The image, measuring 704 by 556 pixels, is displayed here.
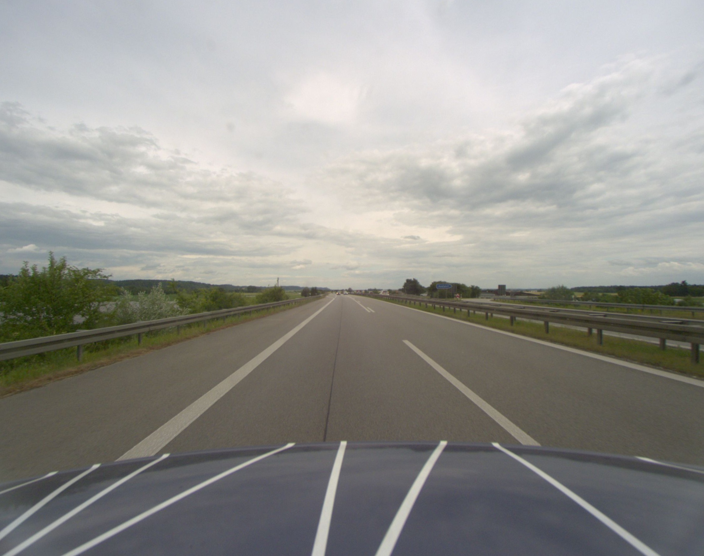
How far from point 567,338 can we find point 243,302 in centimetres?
1928

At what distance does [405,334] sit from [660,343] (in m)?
6.56

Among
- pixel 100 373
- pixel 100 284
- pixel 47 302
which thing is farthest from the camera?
pixel 100 284

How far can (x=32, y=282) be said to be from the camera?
9.59 meters

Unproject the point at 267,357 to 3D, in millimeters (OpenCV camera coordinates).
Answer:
(-2163, 2033, 7416)

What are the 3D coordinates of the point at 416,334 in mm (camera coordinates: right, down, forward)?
(2394, 2124, 11038)

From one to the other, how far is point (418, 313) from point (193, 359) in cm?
1544

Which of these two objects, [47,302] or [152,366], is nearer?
[152,366]

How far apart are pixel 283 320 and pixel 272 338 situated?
6.54 m

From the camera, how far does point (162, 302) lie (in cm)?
1521

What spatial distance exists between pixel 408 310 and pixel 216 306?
14.2m

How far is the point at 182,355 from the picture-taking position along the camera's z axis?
7811 millimetres

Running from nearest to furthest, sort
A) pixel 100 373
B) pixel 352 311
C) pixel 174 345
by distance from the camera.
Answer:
pixel 100 373 < pixel 174 345 < pixel 352 311

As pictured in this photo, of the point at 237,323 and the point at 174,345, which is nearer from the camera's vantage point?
the point at 174,345

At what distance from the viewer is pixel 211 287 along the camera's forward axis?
2182 cm

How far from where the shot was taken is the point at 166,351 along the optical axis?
326 inches

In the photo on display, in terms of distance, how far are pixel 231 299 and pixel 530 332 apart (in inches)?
733

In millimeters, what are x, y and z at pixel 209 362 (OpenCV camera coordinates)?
(-3460, 2048, 6997)

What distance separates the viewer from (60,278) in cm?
1006

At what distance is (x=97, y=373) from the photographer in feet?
19.8

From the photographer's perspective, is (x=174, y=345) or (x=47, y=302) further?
(x=47, y=302)

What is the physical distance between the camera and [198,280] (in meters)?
23.1

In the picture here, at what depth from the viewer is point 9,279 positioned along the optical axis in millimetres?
9493
